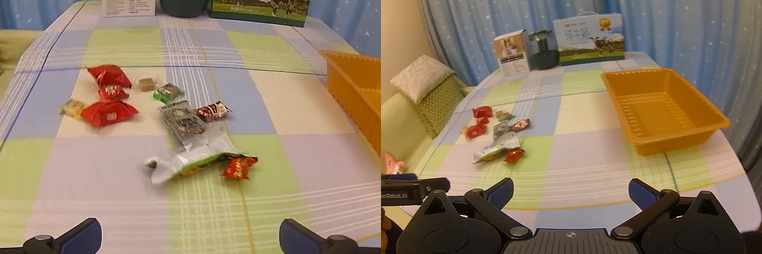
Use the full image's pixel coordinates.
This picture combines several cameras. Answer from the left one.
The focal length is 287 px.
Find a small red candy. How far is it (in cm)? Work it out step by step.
Location: (239, 167)
Edges: (237, 180), (240, 155)
Size in pixels = √((240 − 237)² + (180 − 155)²) = 25 px
Real size ≈ 2.8 cm
Depth = focal length × real size / size in pixels = 287 × 2.8 / 25 = 32.1 cm
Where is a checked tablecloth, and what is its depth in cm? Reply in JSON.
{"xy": [236, 216], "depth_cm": 28.4}
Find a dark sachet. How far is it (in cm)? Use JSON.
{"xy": [183, 122], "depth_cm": 34.4}
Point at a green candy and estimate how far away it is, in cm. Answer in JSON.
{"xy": [169, 93], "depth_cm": 40.0}
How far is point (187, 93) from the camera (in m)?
0.427
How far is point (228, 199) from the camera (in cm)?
29.8
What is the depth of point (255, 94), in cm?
44.3
